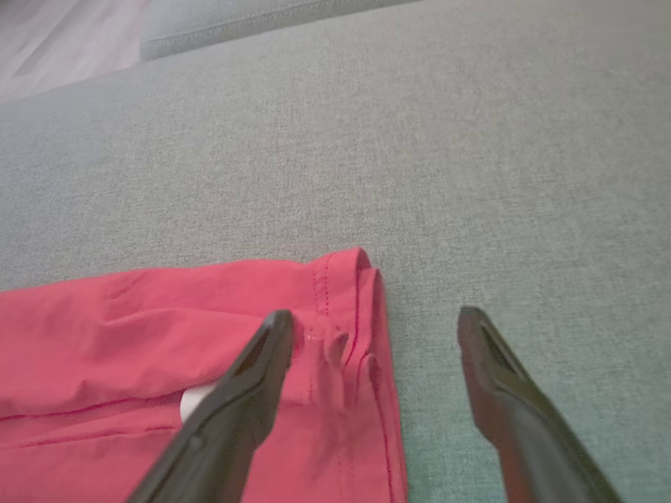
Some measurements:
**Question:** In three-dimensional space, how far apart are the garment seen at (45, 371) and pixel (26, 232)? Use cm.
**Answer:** 11.4 centimetres.

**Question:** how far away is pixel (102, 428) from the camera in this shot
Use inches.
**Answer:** 6.6 inches.

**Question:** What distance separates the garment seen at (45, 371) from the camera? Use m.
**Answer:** 0.189 metres.

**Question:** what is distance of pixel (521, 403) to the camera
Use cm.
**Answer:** 7.1 centimetres.

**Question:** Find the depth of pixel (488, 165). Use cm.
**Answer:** 21.4 centimetres.

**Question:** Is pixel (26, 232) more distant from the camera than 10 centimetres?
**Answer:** Yes.

